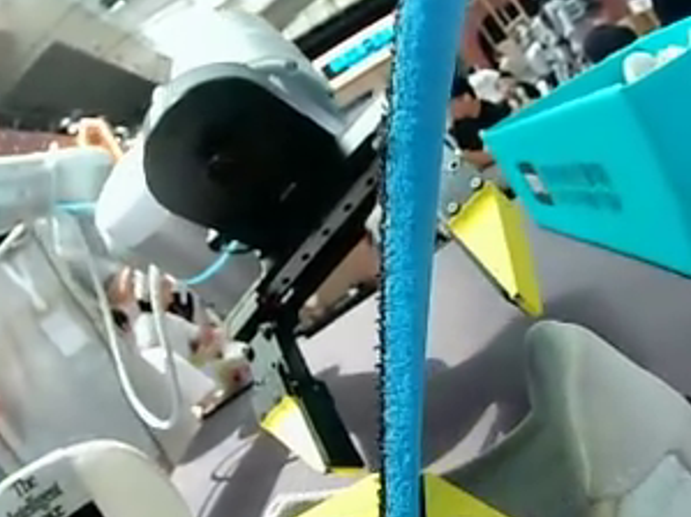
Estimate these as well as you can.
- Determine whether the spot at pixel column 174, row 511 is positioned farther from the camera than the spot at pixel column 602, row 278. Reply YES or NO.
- NO.
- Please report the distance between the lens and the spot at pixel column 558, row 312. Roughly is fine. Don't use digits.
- Thirty-seven centimetres.
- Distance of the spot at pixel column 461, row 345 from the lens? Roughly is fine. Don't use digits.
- Forty-four centimetres.
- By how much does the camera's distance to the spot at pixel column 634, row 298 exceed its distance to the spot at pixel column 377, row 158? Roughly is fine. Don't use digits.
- Eleven centimetres.
